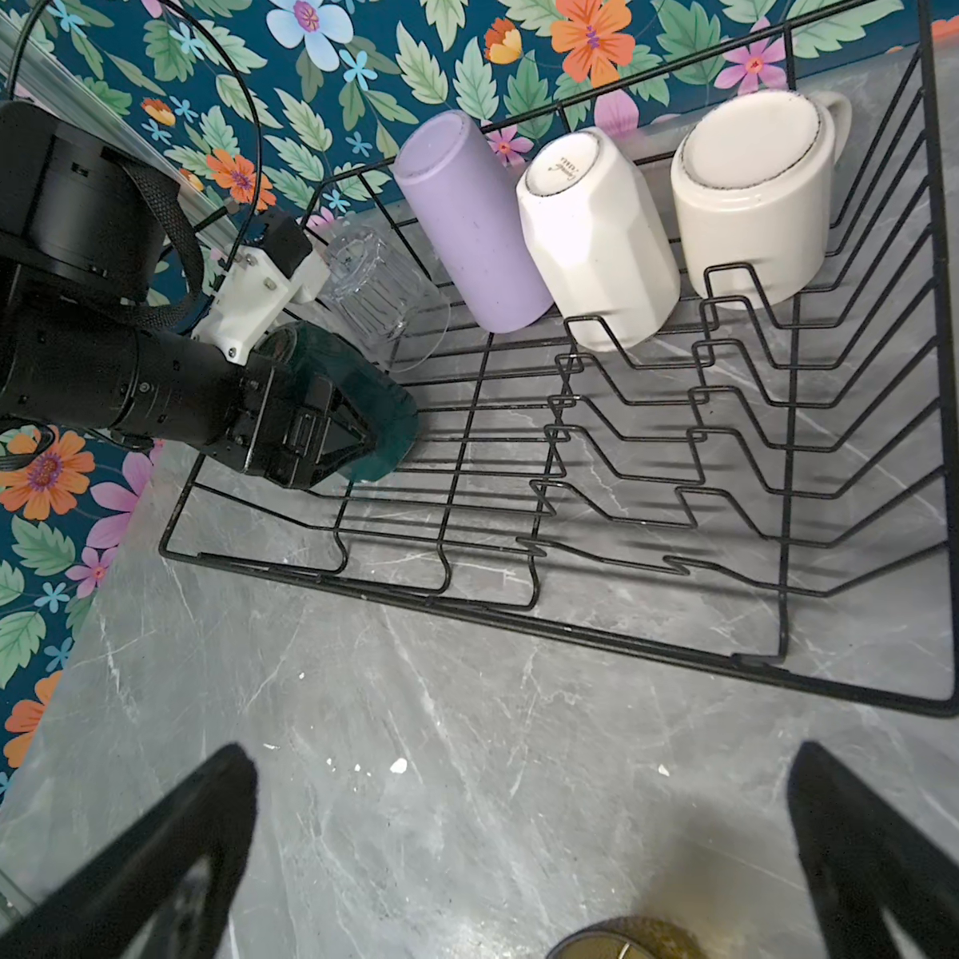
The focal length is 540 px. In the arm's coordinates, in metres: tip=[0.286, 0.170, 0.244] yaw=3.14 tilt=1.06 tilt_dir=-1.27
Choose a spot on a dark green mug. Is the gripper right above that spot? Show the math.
Dark green mug: at (388, 390)
Spot straight below the gripper: (724, 791)
Offset right in the picture ≈ -0.183 m
Offset up in the picture ≈ 0.249 m
Picture right, in the arm's axes = (cos(yaw), sin(yaw)) = (cos(3.14), sin(3.14)) = (-1.000, 0.002)
Picture up, in the arm's axes = (-sin(yaw), cos(yaw)) = (-0.002, -1.000)
Move = offset right × picture right + offset up × picture up = -0.183 × (-1.000, 0.002) + 0.249 × (-0.002, -1.000) = (0.183, -0.249) m
Goal = tip + move = (0.286, 0.170) + (0.183, -0.249) = (0.469, -0.079) m
Distance to move = √(0.183² + (-0.249)²) = 0.309 m
Lined up (within 0.02 m)? 0.309 ≥ 0.02, so no
